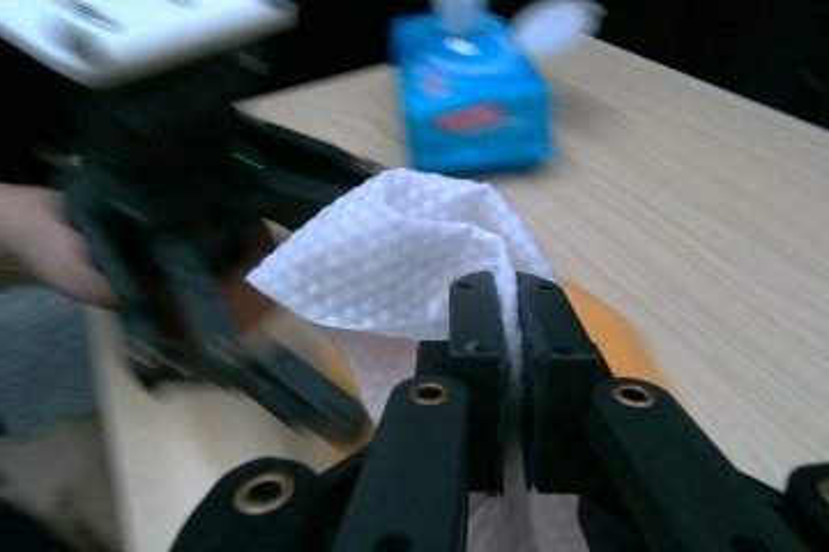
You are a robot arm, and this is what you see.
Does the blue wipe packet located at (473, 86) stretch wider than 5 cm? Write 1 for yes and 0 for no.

1

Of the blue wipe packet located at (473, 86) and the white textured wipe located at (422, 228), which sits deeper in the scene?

The blue wipe packet

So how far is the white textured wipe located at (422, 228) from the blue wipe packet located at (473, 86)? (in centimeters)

30.1 cm

